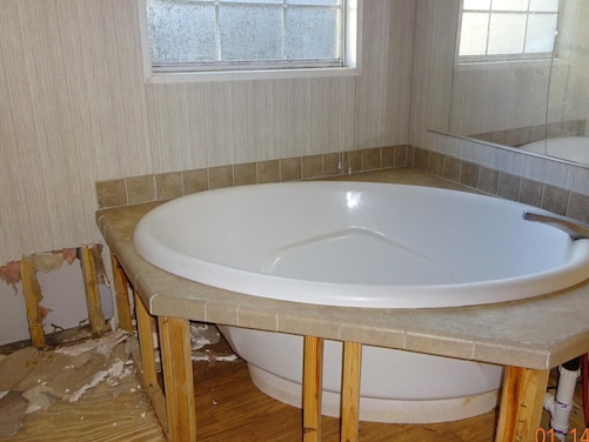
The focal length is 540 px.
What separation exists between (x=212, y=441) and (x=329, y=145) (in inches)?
57.2

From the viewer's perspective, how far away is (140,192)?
7.48ft

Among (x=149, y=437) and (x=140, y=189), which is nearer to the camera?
(x=149, y=437)

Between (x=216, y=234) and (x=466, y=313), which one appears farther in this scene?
(x=216, y=234)

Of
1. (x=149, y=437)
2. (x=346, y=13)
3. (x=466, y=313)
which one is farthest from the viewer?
(x=346, y=13)

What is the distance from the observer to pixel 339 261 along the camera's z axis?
241 cm

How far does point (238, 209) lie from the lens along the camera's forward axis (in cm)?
231

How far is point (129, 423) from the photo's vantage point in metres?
1.87

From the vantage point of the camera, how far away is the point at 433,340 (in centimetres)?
130

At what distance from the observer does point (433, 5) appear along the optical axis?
254 cm

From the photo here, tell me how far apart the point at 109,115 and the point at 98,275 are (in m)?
0.67

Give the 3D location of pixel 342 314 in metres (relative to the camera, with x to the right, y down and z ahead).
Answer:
(0.12, 0.24, 1.38)

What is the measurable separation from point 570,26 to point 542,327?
126 centimetres

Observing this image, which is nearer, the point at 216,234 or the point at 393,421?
the point at 393,421

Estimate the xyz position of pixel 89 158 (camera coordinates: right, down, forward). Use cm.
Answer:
(-80, -25, 215)

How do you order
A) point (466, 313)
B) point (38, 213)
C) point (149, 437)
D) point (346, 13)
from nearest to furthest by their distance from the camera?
point (466, 313) < point (149, 437) < point (38, 213) < point (346, 13)

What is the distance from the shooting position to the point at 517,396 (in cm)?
130

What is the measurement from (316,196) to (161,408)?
1093 mm

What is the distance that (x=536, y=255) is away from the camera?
6.40ft

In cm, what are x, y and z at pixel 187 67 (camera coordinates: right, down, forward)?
(-45, -65, 229)

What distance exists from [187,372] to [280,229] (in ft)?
3.03

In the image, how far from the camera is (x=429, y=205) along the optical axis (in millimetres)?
2351

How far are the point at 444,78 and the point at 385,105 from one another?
0.33 m
